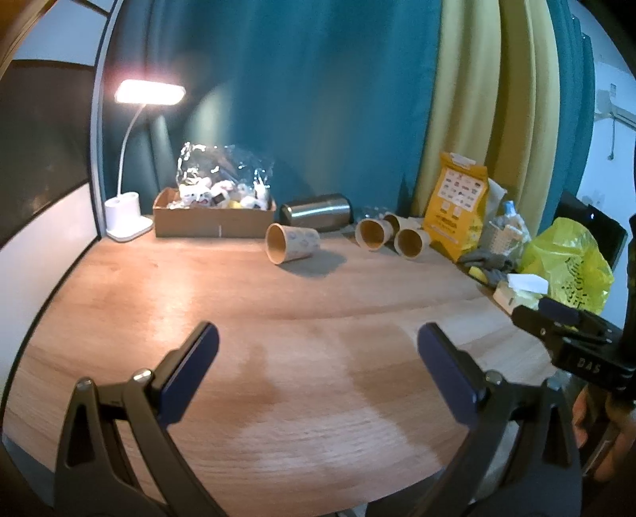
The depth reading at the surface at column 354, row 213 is 65 centimeters.
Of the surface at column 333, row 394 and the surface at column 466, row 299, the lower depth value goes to the surface at column 333, row 394.
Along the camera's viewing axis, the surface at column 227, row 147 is 47 centimeters out.
